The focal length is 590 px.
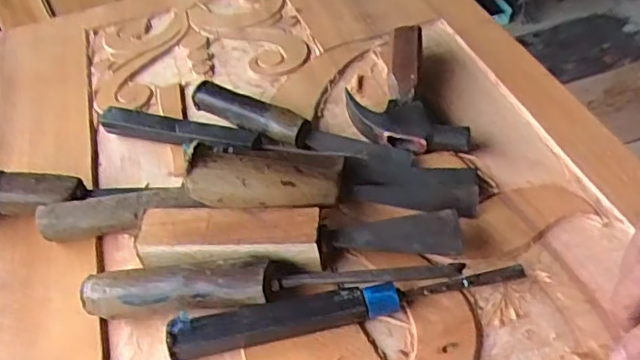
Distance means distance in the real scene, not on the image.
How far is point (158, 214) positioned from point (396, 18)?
328 millimetres

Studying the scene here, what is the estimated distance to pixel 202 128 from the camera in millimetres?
503

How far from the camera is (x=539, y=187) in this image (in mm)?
441

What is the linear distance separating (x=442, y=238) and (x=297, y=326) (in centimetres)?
11.2

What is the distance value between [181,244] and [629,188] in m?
0.32

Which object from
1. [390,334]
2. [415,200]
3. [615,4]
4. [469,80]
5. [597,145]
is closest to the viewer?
[390,334]

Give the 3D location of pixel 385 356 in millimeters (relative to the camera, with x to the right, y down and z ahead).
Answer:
(40, 109, 365)

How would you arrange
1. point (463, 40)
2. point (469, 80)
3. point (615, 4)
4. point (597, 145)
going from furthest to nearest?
point (615, 4) → point (463, 40) → point (469, 80) → point (597, 145)

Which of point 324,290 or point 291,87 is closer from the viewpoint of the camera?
point 324,290

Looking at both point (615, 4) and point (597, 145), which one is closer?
point (597, 145)

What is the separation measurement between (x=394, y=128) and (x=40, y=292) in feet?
0.95

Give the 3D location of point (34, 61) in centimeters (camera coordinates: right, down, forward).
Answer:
(-30.1, -12.4, 62.6)

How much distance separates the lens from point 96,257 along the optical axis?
1.444 feet

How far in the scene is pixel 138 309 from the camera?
38.6cm

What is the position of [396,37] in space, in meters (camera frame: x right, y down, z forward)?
(0.070, -0.129, 0.536)

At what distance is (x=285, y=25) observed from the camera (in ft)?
2.03

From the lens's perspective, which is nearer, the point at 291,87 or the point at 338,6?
the point at 291,87

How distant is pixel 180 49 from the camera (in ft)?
1.99

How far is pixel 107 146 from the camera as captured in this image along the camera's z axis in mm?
526

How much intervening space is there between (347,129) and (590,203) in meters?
0.20

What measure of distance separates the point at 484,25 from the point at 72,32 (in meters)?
0.44

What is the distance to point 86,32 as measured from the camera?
65.2 centimetres

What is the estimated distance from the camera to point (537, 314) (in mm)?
374
